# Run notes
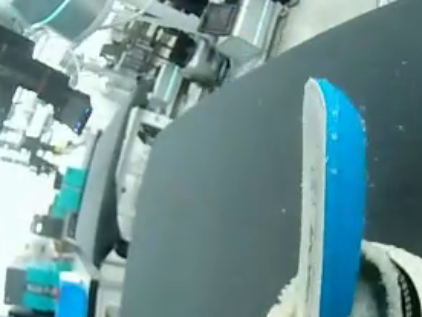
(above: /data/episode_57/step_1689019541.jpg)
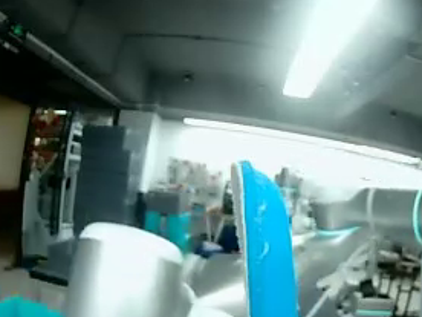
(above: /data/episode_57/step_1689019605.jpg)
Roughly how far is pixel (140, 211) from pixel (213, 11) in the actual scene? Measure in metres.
2.064 m

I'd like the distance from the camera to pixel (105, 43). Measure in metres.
3.904 m

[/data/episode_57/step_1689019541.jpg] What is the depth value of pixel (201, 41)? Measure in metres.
2.238 m

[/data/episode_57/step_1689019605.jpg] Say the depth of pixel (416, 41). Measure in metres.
2.033 m

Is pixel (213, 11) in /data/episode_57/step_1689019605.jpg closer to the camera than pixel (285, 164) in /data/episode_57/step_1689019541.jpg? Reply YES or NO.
NO

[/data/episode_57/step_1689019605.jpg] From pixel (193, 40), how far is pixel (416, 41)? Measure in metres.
2.458 m

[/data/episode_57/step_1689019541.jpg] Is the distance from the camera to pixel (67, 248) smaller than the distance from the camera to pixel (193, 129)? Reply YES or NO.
NO

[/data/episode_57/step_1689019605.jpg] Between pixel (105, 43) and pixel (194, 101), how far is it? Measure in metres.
1.737 m

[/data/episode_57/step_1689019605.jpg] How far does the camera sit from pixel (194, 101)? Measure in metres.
5.032 m

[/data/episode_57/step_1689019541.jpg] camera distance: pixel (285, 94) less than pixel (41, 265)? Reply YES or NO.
YES

